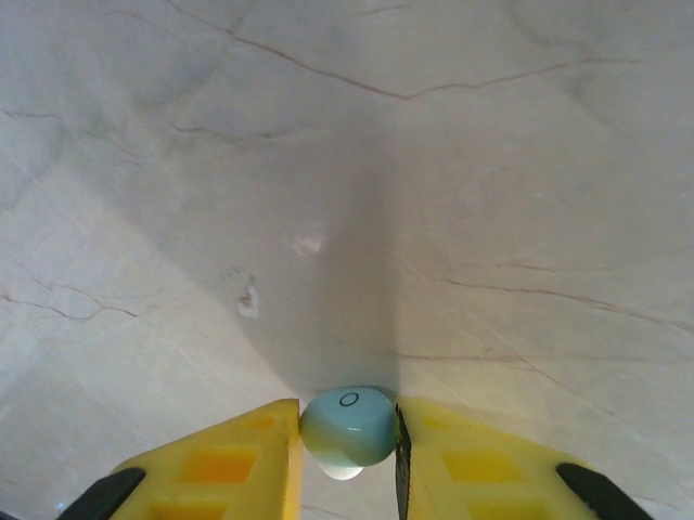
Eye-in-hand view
i need the depth for pixel (522, 269)
A. 11 centimeters B. 7 centimeters
Answer: B
Find the distance between pixel (459, 141) and the camera.
A. 4 centimeters B. 2 centimeters C. 6 centimeters
Answer: C
Which one is farther, camera-wise: pixel (105, 443) or pixel (98, 212)?
A. pixel (105, 443) B. pixel (98, 212)
Answer: A
Next, the distance between pixel (522, 269) and pixel (105, 443).
A. 3 centimeters B. 15 centimeters C. 7 centimeters D. 33 centimeters
Answer: B
How far does pixel (87, 70) lie from the point of view of this shot?
A. 11 centimeters B. 8 centimeters C. 6 centimeters
Answer: B
Let me know the depth of pixel (524, 278).
A. 16 centimeters B. 11 centimeters C. 5 centimeters D. 7 centimeters
Answer: D
How much is the distance from pixel (459, 141) to pixel (380, 246)?
A. 4 centimeters B. 1 centimeter C. 2 centimeters D. 8 centimeters
Answer: C
